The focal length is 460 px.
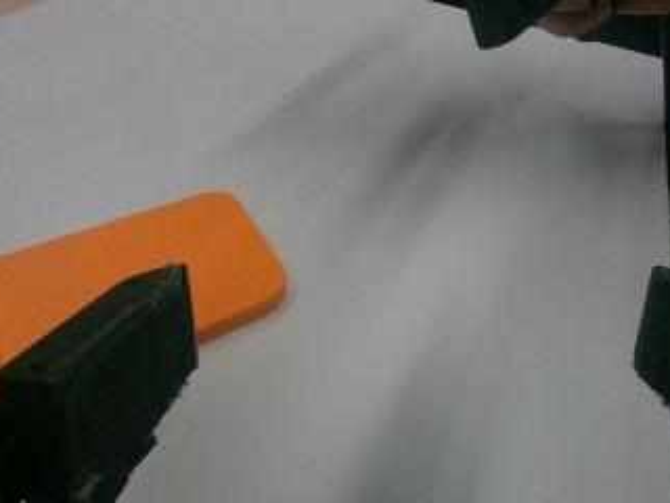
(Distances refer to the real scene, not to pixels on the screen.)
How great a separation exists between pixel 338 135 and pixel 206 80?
0.107m

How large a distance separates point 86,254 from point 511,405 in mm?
189

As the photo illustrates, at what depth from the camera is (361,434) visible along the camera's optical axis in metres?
0.167

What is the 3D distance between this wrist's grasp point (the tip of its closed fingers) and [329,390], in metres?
0.084

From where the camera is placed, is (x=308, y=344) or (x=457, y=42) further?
(x=457, y=42)

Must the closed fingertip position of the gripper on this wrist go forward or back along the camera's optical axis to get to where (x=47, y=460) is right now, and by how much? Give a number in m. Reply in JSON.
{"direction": "back", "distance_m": 0.054}

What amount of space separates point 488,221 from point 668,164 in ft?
0.545

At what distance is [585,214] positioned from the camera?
0.254m

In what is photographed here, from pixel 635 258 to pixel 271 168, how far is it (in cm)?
20.9

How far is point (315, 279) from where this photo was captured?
0.214 m

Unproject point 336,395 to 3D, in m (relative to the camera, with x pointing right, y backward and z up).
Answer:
(0.001, -0.178, -0.056)

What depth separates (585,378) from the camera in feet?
0.607

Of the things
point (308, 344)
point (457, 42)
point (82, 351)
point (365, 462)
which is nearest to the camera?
point (82, 351)

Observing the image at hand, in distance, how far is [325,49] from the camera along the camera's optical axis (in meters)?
0.368

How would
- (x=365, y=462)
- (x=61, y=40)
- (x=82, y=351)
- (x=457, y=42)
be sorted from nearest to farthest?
(x=82, y=351)
(x=365, y=462)
(x=61, y=40)
(x=457, y=42)

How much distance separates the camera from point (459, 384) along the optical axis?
0.596 feet

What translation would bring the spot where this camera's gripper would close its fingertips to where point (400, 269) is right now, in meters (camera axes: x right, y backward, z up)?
(0.013, -0.108, -0.001)

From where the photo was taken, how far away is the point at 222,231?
0.710 feet

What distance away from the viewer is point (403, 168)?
0.895 feet

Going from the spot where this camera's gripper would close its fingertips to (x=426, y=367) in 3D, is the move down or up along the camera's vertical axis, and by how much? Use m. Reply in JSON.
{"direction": "down", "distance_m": 0.041}

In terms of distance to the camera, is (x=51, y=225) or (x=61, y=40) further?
(x=61, y=40)

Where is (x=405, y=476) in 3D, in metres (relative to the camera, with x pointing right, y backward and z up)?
(0.025, -0.158, -0.079)

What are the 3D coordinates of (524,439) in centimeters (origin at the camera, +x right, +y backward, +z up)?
(7.2, -16.7, -7.2)

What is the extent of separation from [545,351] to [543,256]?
2.28 inches

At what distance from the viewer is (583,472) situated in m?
0.160

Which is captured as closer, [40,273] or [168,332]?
[168,332]

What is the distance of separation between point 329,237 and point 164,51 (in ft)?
0.729
